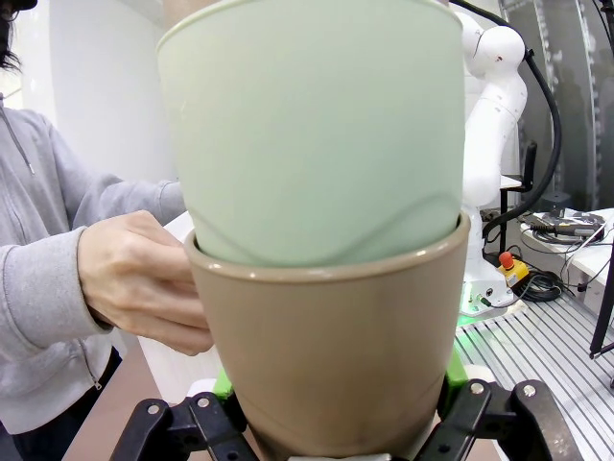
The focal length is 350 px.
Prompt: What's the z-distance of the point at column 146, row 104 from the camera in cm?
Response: ~266.9 cm

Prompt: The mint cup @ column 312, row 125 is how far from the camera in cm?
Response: ~5.9 cm

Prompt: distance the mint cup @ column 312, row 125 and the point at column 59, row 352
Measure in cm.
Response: ~60.0 cm

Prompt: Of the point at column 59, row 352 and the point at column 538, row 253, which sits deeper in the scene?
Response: the point at column 538, row 253

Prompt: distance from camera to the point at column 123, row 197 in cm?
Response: ~57.2 cm

